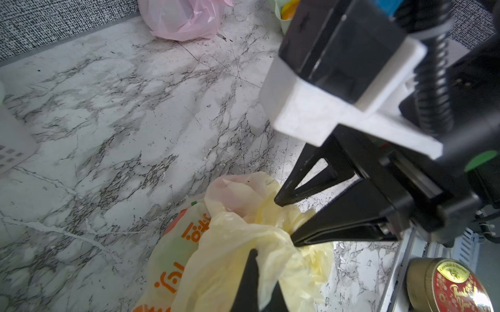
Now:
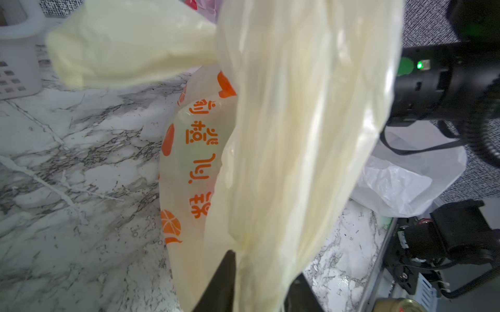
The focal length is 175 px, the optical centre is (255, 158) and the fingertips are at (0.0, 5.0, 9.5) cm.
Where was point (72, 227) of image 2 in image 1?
[110, 268]
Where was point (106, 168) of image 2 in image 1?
[121, 205]
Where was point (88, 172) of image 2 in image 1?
[107, 214]
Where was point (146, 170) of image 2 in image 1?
[156, 196]
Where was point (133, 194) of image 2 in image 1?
[152, 223]
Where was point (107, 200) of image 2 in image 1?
[131, 235]
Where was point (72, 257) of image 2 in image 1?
[118, 293]
